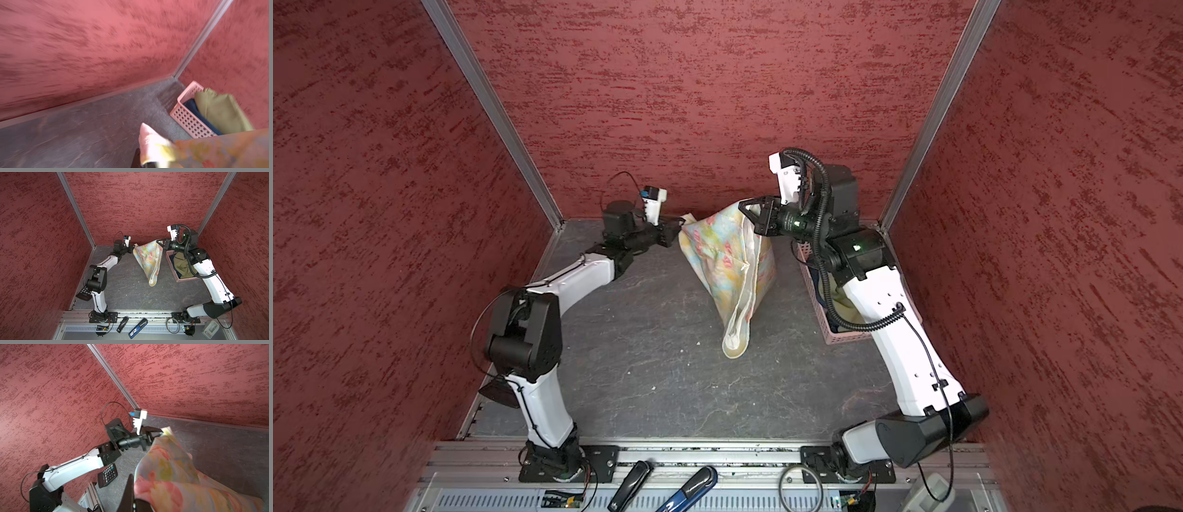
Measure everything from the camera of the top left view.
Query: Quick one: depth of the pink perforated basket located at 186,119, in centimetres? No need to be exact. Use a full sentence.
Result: Measured from the camera, the pink perforated basket located at 186,119 is 41 centimetres away.
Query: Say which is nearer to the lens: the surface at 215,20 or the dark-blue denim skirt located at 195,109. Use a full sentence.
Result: Of the dark-blue denim skirt located at 195,109 and the surface at 215,20, the one nearer the lens is the dark-blue denim skirt located at 195,109.
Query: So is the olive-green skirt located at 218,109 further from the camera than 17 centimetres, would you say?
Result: yes
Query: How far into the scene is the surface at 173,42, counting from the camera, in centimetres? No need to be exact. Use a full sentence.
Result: The distance between the lens and the surface at 173,42 is 51 centimetres.
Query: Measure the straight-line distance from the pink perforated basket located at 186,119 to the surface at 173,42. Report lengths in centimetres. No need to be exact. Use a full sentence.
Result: The distance separating the pink perforated basket located at 186,119 and the surface at 173,42 is roughly 32 centimetres.
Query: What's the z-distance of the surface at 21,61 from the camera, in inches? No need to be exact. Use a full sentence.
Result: The estimated depth of the surface at 21,61 from the camera is 9 inches.
